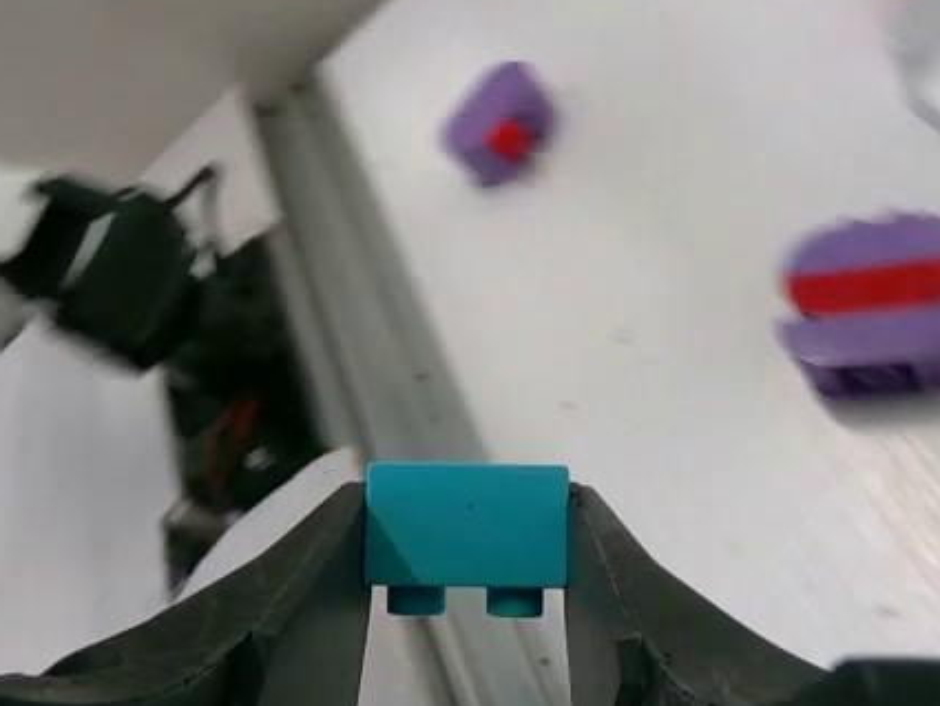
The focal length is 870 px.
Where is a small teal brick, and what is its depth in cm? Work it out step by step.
Position in the image: (450, 523)
Edge pixels: (465, 584), (468, 465)
Size in pixels = √((468 − 465)² + (584 − 465)²) = 119 px
Physical size ≈ 1.8 cm
Depth = focal length × physical size ÷ size in pixels = 870 × 1.8 ÷ 119 = 13.2 cm
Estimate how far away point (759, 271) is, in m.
0.370
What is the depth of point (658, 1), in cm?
48.0
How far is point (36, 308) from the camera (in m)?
0.422
